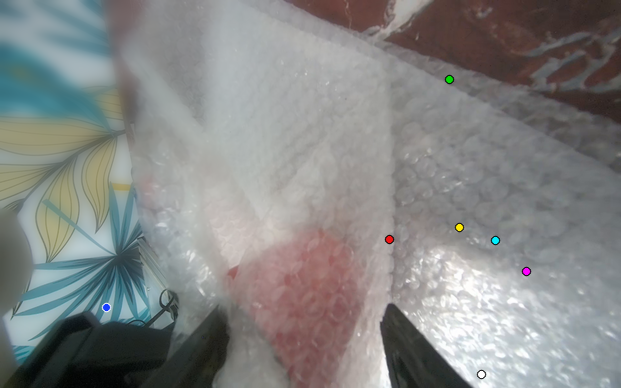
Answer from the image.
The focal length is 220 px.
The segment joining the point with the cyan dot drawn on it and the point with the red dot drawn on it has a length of 0.049 m.
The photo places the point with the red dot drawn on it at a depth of 0.131 m.
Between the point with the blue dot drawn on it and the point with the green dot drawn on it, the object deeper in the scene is the point with the blue dot drawn on it.
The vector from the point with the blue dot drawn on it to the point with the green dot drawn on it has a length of 0.853 m.
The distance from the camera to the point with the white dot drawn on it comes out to 0.119 m.
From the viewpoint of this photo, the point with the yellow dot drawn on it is 0.111 m away.
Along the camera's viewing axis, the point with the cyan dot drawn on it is 0.103 m out.
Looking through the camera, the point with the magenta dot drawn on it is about 0.099 m away.
